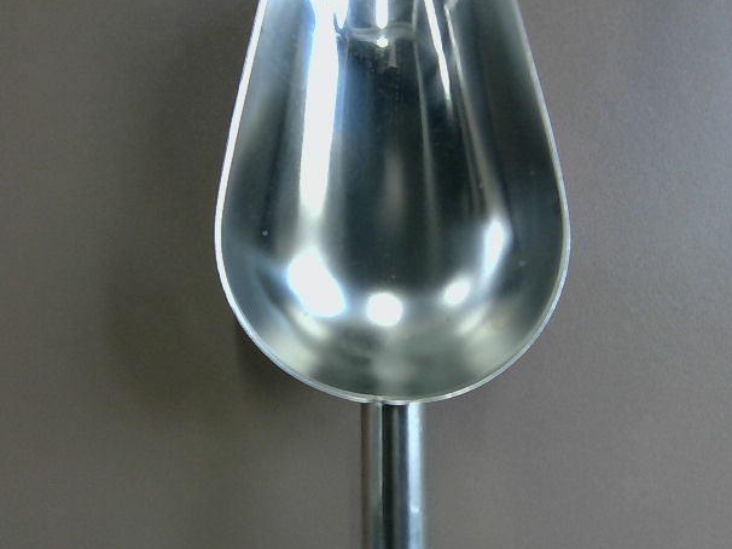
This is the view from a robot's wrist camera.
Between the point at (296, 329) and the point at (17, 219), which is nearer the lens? the point at (296, 329)
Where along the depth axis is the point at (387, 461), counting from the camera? 16.7cm
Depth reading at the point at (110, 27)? 18.8cm
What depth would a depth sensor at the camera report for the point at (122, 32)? 18.8cm
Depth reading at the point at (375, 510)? 17.5cm
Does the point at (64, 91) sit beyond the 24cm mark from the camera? no
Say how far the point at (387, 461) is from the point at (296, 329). 4.9cm
